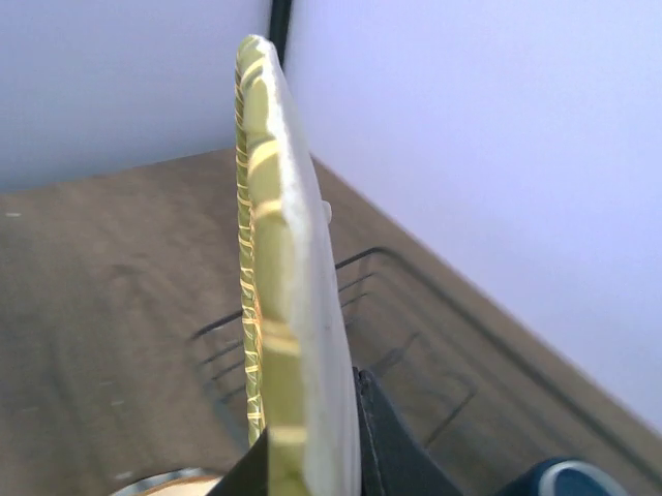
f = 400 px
Q1. Determine whether the spot at (294, 423) or the spot at (180, 285) is closer to the camera.
A1. the spot at (294, 423)

Q2. Check which of the spot at (127, 470) and the spot at (461, 81) is farther from the camera.
A2. the spot at (461, 81)

Q3. What's the spatial distance between the spot at (127, 470) and the spot at (600, 75)? Report lengths in cm. No need to be exact.
A3. 59 centimetres

Q4. In this picture, how far from the camera is the spot at (146, 30)? Report lengths in cm. No need to be exact.
A4. 62 centimetres

Q5. please estimate depth for the spot at (587, 443)
Report lengths in cm. No need to be exact.
A5. 46 centimetres

Q6. Give me the range from the camera to the spot at (600, 75). Report lengths in cm. No need to be exact.
A6. 42 centimetres

